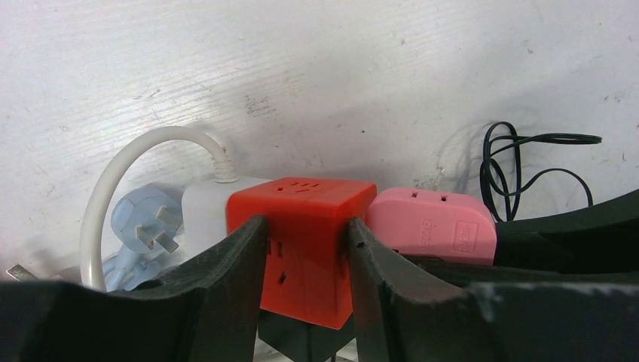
- Identify the one nearer the gripper fingertips: the red cube socket at column 309, row 207 or the pink plug at column 426, row 222.
- The red cube socket
- Lateral shift needed to align the end effector with the blue plug at column 147, row 213?
- Left: 9.2 cm
- How much further along its pointing direction must the tool tip go to reach the level of the blue plug at column 147, row 213?
- Approx. 2.2 cm
